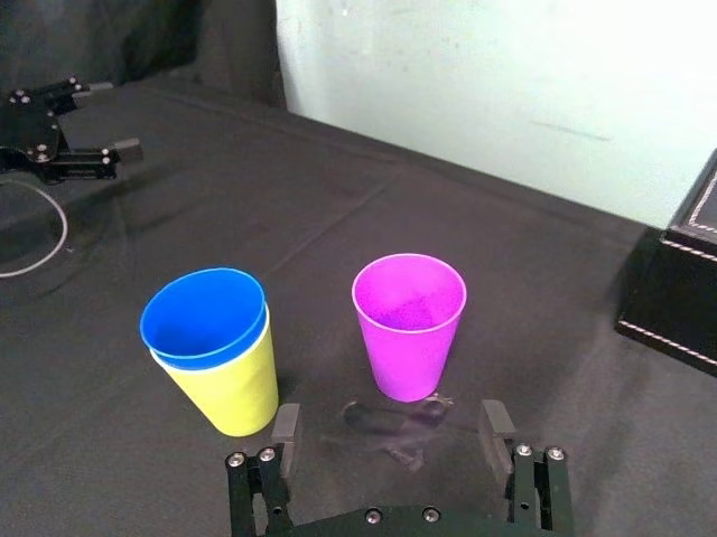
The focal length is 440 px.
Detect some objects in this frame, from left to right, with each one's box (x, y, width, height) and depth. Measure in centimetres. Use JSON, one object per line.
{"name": "blue plastic cup", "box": [140, 267, 127, 103], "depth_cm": 26.2}
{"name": "yellow plastic cup", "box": [150, 309, 129, 127], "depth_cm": 23.8}
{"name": "pink plastic cup", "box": [352, 253, 115, 149], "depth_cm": 29.4}
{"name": "black leather box", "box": [616, 151, 101, 224], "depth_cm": 28.5}

